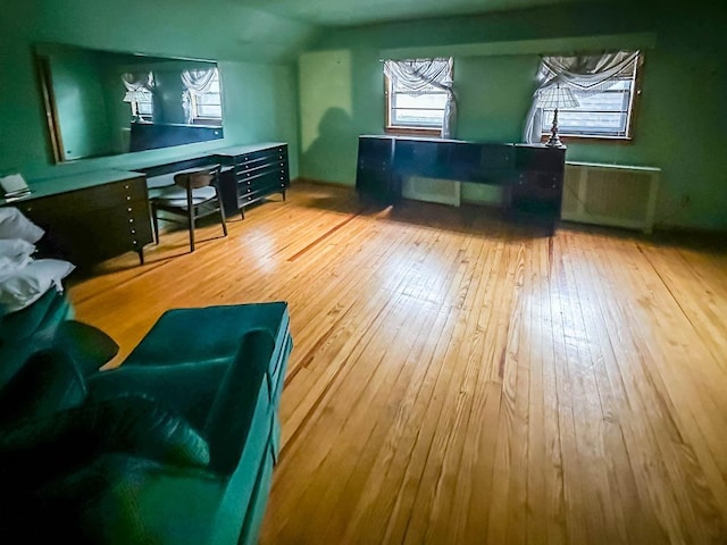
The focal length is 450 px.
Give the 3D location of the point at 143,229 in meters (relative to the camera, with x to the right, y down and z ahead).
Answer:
(-1.87, -0.36, 3.85)

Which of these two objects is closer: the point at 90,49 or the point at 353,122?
the point at 90,49

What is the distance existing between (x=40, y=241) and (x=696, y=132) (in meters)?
5.72

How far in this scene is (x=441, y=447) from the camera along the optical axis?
190 cm

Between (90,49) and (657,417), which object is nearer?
(657,417)

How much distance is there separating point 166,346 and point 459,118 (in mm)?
4669

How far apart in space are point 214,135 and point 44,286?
3.23 meters

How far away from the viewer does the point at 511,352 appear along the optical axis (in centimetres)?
258

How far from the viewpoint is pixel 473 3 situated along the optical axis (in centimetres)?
457

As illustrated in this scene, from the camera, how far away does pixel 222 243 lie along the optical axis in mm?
4383

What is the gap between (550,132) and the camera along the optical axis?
5059 millimetres

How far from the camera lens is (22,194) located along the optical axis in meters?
3.10

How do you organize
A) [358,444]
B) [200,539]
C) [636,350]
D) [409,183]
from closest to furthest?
1. [200,539]
2. [358,444]
3. [636,350]
4. [409,183]

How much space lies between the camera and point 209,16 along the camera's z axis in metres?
4.25

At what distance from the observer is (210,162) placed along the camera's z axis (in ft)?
16.5

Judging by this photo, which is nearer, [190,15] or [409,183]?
[190,15]

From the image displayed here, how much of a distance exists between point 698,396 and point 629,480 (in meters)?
0.78

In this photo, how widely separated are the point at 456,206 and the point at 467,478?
4310 millimetres

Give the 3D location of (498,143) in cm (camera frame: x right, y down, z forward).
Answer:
(148, -142, 499)

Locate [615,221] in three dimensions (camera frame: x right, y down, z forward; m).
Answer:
(2.64, -0.53, 4.75)

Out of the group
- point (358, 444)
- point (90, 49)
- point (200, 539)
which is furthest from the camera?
point (90, 49)

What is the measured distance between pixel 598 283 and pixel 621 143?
6.85 ft

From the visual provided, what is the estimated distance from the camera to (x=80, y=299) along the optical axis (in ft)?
10.6
